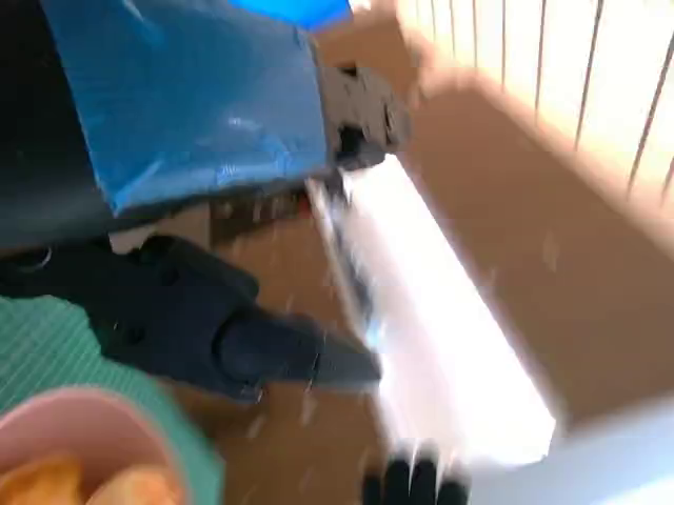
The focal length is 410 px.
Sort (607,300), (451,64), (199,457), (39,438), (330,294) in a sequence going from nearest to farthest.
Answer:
(39,438)
(199,457)
(607,300)
(330,294)
(451,64)

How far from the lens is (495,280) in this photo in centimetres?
202.0

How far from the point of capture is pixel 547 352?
1719 millimetres

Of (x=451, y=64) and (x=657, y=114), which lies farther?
(x=451, y=64)

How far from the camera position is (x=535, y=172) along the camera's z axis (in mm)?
2413

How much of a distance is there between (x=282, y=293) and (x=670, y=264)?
1.896 meters

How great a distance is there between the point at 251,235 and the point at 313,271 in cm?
63.2

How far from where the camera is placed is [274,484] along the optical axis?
1.697 meters

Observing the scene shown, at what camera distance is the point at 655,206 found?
7.276ft

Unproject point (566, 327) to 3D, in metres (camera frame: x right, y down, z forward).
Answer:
(0.988, 0.312, 1.757)

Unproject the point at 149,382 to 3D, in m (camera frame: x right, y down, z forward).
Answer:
(-0.218, 0.149, 0.480)

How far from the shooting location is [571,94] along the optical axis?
9.152 ft

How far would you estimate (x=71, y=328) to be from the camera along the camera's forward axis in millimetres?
387

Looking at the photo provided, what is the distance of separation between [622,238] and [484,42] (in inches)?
90.06

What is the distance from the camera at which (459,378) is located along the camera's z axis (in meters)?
1.955

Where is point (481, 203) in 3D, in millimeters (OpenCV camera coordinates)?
(840, -296, 2368)

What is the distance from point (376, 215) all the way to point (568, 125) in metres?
1.479

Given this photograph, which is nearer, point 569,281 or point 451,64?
point 569,281

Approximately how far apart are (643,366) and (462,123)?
6.409 ft

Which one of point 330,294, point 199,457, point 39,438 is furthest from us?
point 330,294

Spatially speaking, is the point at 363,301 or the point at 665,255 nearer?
the point at 665,255

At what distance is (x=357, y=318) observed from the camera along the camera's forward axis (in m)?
2.346

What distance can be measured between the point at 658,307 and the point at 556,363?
19.46 inches
